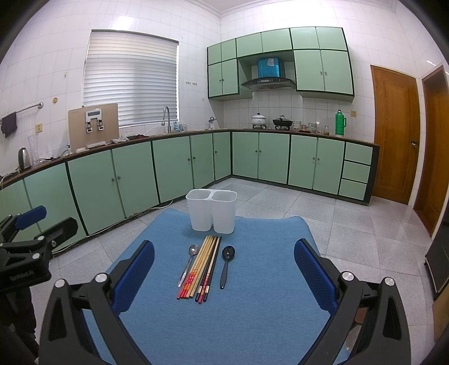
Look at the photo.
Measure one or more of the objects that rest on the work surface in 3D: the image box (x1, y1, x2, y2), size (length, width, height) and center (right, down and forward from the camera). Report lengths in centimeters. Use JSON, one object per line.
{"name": "black spoon", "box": [220, 246, 235, 289], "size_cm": [12.3, 2.8, 1.8], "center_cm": [0.7, 20.4, 38.8]}

